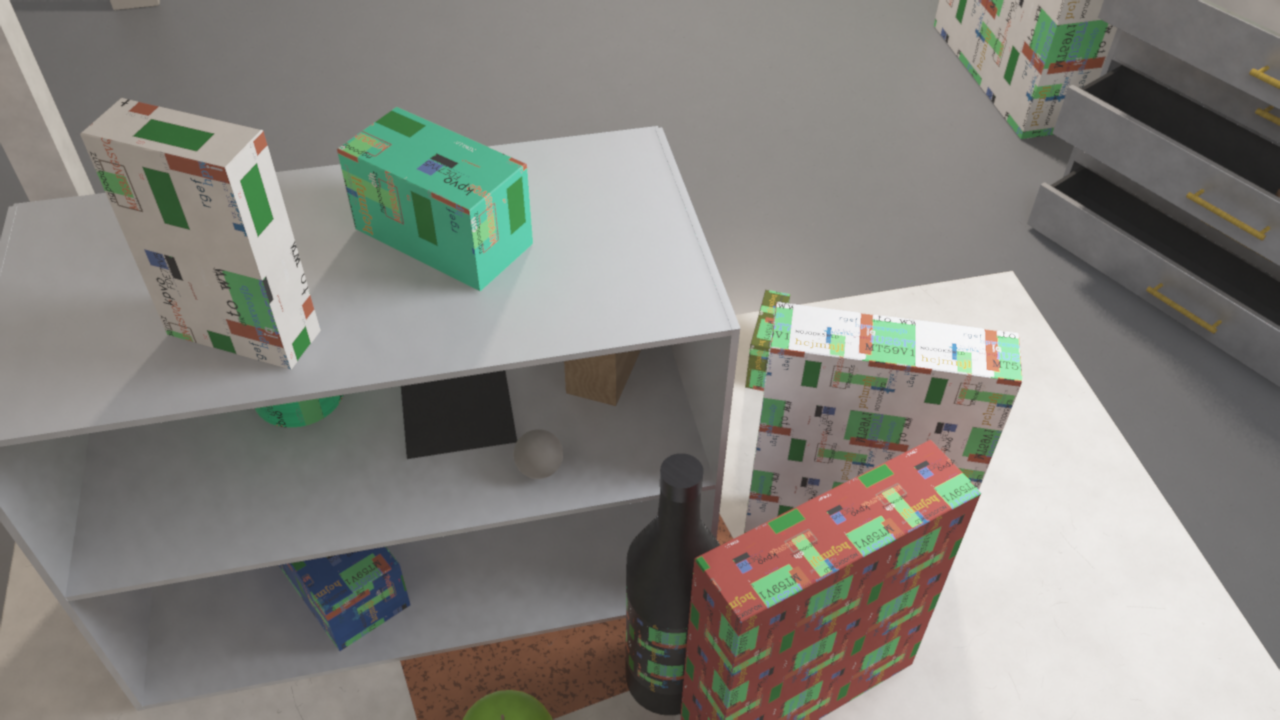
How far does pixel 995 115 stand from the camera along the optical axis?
2.66m

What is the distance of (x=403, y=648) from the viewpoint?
996 mm

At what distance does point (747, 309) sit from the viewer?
2201 mm

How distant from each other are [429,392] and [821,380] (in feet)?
1.10

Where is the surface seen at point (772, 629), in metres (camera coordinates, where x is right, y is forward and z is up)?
(0.092, 0.769, -0.186)

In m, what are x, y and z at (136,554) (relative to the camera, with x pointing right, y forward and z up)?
(-0.384, 0.849, -0.149)

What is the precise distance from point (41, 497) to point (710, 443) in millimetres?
500

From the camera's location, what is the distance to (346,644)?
3.256 feet

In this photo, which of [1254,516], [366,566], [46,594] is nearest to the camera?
[366,566]

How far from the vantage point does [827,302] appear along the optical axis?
1311mm

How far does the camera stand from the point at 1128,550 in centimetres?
108.3

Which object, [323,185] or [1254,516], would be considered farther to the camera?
[1254,516]

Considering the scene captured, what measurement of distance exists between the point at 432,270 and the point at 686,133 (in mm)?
1865

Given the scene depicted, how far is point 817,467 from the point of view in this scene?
0.98 meters

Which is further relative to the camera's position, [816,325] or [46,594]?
[46,594]

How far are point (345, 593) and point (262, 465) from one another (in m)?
0.13

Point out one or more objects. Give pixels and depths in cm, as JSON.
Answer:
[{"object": "bottle", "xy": [664, 587], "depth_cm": 82.1}]

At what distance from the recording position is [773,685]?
2.772 ft
